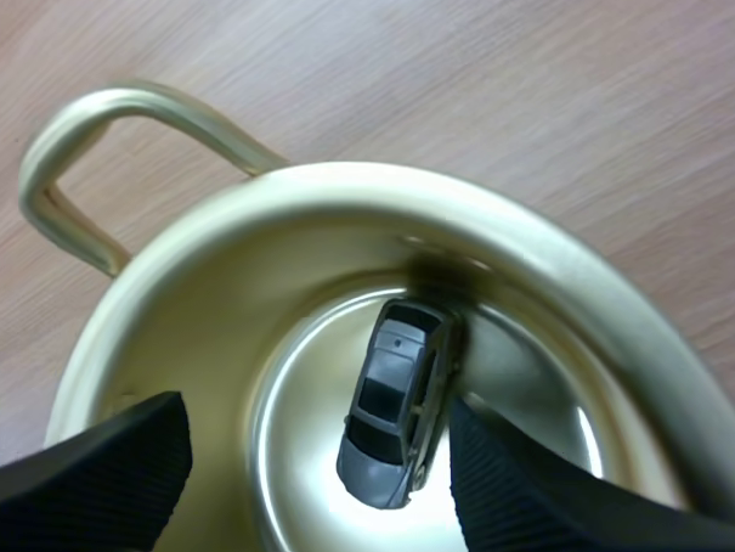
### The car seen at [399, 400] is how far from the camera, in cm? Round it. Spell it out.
thirteen centimetres

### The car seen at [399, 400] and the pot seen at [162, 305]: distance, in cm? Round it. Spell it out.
seven centimetres

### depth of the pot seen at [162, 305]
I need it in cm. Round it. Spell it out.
twelve centimetres

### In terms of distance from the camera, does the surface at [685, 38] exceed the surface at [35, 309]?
no

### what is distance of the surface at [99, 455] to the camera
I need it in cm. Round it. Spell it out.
eight centimetres

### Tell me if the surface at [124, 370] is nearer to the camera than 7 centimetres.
no

